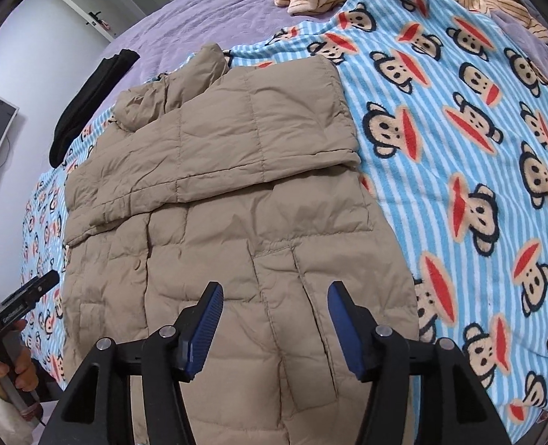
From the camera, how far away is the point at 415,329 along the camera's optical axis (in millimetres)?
147

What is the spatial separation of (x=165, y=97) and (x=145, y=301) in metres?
0.31

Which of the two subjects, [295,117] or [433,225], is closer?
[433,225]

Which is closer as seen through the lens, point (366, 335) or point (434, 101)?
point (366, 335)

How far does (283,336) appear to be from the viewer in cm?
17.2

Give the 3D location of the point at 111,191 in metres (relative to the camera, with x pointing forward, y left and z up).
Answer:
(0.274, 0.242, 0.048)

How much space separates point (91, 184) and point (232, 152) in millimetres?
308

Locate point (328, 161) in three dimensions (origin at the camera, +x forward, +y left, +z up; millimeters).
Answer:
(201, -50, 57)

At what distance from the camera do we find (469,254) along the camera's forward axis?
161mm

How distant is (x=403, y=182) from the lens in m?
0.20

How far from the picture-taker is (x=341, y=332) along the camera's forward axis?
0.09 m

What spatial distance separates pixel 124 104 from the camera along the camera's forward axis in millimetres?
312

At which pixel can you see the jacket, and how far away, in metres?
(243,206), 0.219 metres

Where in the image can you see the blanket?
(466, 161)

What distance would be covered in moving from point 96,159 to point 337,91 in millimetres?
414

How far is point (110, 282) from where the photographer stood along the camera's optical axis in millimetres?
233

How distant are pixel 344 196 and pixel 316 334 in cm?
11.9

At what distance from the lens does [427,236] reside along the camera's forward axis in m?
0.18

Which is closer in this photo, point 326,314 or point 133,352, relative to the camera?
point 133,352
